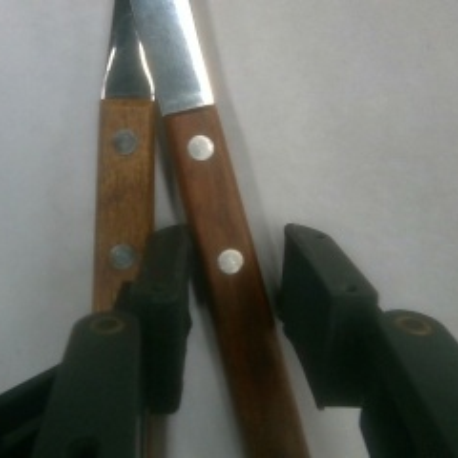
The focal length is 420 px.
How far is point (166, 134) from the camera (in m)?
0.105
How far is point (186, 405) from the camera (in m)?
0.111
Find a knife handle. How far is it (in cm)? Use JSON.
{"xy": [207, 182], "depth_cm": 9.2}
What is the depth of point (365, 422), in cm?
6.9
